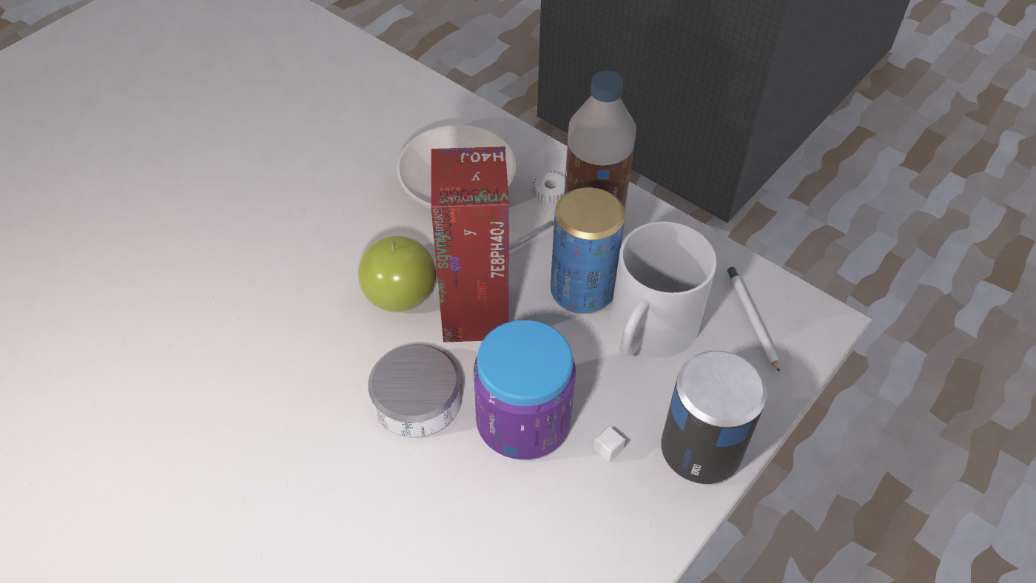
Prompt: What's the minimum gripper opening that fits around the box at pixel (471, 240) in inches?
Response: 2.5

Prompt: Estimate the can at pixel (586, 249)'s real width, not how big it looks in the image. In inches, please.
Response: 2.4

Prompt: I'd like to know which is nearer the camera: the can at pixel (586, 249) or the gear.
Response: can

